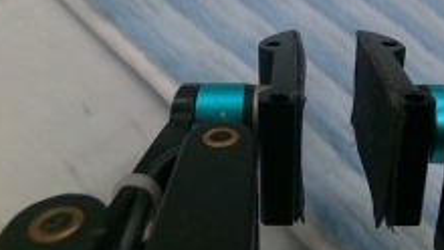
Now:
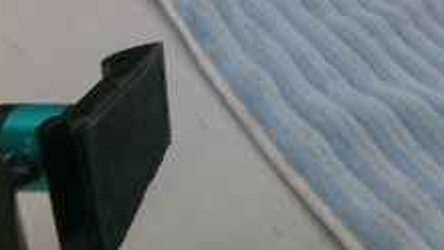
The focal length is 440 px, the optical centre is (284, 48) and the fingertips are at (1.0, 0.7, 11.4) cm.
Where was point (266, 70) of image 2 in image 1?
out of view
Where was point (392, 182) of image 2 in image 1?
[230, 18]
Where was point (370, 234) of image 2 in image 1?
[191, 75]
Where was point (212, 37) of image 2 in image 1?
out of view
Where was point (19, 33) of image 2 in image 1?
out of view
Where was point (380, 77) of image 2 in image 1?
out of view
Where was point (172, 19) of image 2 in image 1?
out of view
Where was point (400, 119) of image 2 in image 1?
out of view
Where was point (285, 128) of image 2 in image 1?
out of view
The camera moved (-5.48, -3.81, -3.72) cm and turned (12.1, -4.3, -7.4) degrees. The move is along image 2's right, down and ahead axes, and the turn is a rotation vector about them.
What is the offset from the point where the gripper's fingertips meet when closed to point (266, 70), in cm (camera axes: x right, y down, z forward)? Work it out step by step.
In image 1: out of view, so can't triangulate
Depth ≈ 22.6 cm
Right of the camera = (x − centre x) × depth / focal length = (266 − 284) × 22.6 / 440 = -0.9 cm
Down from the camera = (y − centre y) × depth / focal length = (70 − 48) × 22.6 / 440 = 1.1 cm
From the fingertips = (right, down, depth) − fingertips = (-0.9, 1.1, 22.6) − (1.0, 0.7, 11.4) = (-1.9, 0.4, 11.2) cm
Between the fingers? no
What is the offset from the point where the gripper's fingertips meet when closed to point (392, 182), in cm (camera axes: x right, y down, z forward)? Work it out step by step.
In image 1: (230, 18)
Lens distortion: small
Without the rotation = (230, 18) rotated by (-12.1, 4.3, 7.4) degrees = (261, 106)
Parallax in x = 261 − 392 = -131 px
Pixels from centre = 261 − 284 = -23 px
Depth = (focal length × move right − pixels from centre × move ahead) / parallax = (440 × (-5.48) − (-23) × (-3.72)) / (-131) = (-2411.2 − 85.56) / (-131) = -2496.76 / (-131) = 19.1 cm
Right of the camera = (x − centre x) × depth / focal length = (392 − 284) × 19.1 / 440 = 4.7 cm
Down from the camera = (y − centre y) × depth / focal length = (182 − 48) × 19.1 / 440 = 5.8 cm
From the fingertips = (right, down, depth) − fingertips = (4.7, 5.8, 19.1) − (1.0, 0.7, 11.4) = (3.7, 5.1, 7.7) cm
Between the fingers? no
